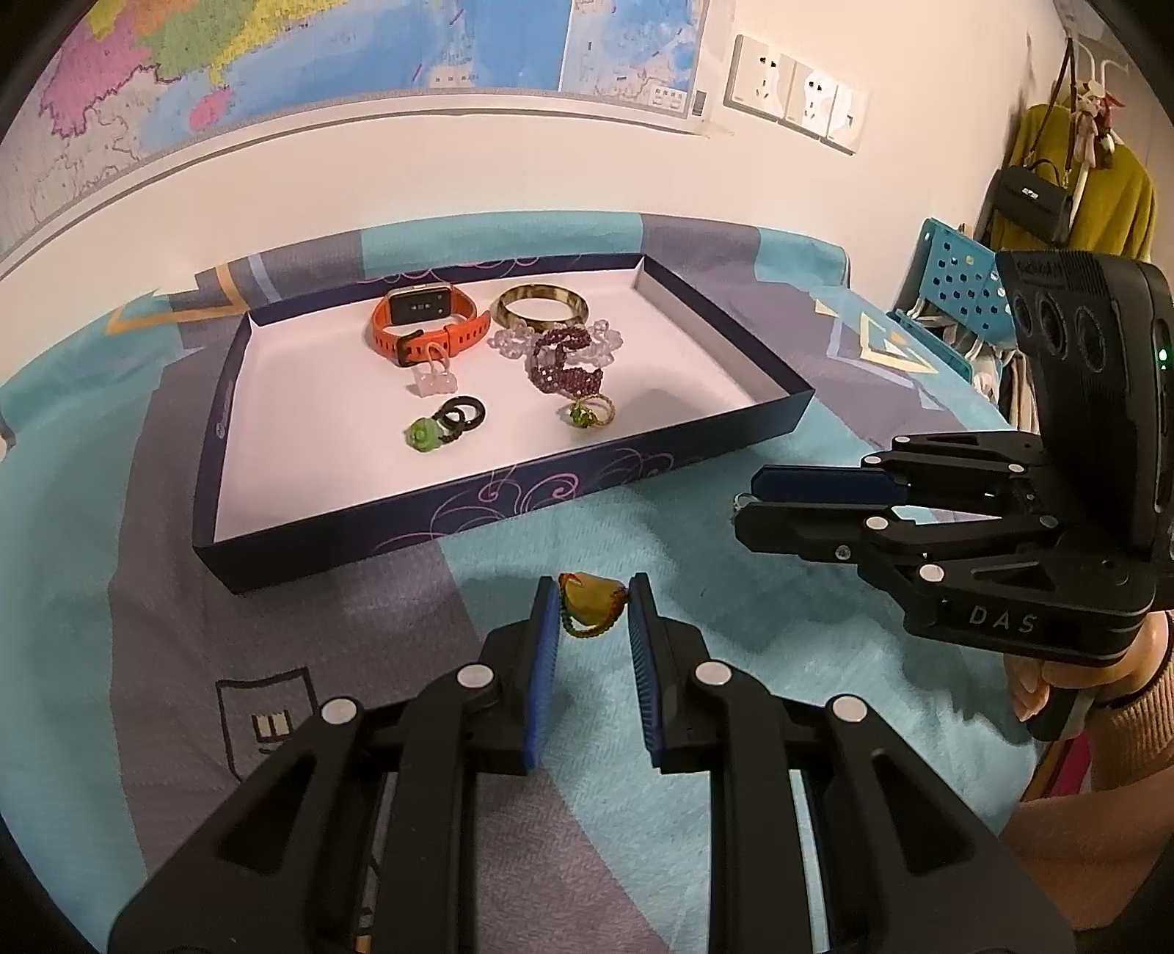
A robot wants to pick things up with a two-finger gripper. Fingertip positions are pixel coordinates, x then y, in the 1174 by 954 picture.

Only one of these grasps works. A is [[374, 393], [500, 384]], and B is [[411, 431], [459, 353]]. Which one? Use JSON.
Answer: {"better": "A", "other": "blocked"}

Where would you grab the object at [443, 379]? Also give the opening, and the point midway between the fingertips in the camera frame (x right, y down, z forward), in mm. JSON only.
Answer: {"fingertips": [[395, 396], [478, 380]], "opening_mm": 45, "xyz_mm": [-79, -45, 222]}

